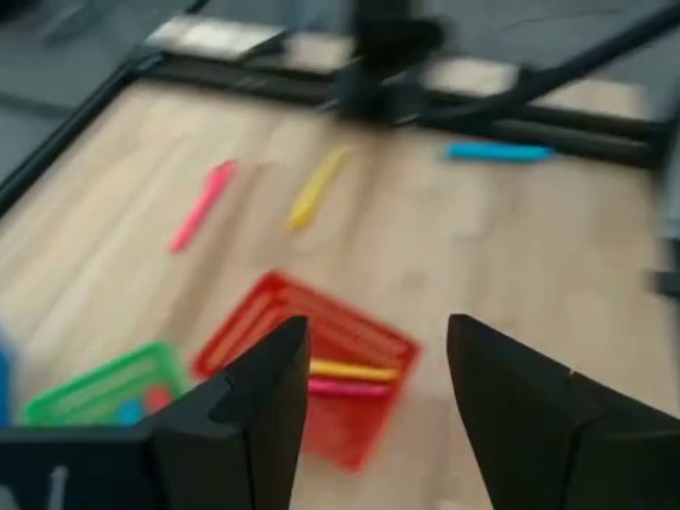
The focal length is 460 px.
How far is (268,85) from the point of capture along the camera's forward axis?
2.126 feet

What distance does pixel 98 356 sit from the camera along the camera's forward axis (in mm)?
418

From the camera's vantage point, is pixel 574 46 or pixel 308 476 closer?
pixel 308 476

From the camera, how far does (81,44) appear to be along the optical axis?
2348 mm

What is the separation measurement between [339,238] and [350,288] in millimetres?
65

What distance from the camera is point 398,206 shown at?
0.530m

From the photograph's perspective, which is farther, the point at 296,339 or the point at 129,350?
the point at 129,350

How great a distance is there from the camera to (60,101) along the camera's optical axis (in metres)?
2.066

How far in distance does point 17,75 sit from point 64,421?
97.20 inches

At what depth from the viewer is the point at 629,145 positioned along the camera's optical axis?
22.44 inches

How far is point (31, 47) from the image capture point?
2330mm

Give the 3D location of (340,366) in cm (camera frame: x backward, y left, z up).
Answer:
(-39.7, -0.1, -9.6)

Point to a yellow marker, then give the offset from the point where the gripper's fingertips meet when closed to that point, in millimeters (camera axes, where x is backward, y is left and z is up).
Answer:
(318, 187), offset (-430, 36, 99)

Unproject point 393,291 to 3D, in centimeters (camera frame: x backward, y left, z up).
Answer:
(-46.0, -5.3, -3.6)

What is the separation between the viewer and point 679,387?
0.399 metres

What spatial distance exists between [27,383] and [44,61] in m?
2.451

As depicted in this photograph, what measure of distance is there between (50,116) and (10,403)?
2.031 m

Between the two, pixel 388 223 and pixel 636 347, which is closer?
pixel 636 347
